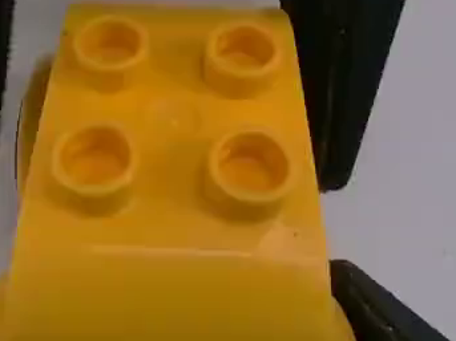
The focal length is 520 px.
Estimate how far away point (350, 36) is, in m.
0.069
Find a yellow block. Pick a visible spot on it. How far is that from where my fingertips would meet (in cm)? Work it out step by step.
Where the fingertips would meet: at (158, 292), depth ~ 9.5 cm
Yellow block: at (169, 292), depth ~ 5.1 cm
Forward = object depth - fingertip depth = 5.1 - 9.5 = -4.4 cm
Right of the fingertips ~ 0.1 cm
Down from the fingertips ~ -1.6 cm
Straight-line distance = sqrt(forward**2 + right**2 + down**2) = sqrt((-4.4)**2 + 0.1**2 + (-1.6)**2) = 4.7 cm
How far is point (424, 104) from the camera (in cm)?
14.3
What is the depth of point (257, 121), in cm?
6.2
